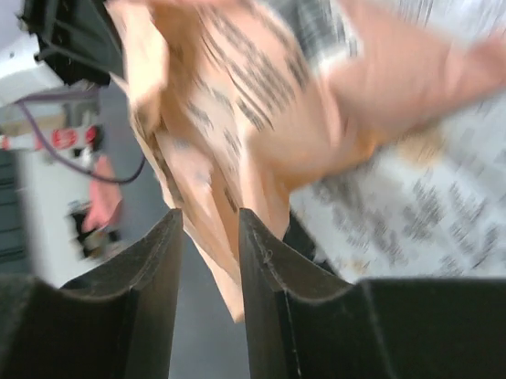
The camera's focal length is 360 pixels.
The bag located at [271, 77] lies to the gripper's right.
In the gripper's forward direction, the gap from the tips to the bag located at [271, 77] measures 65 mm.
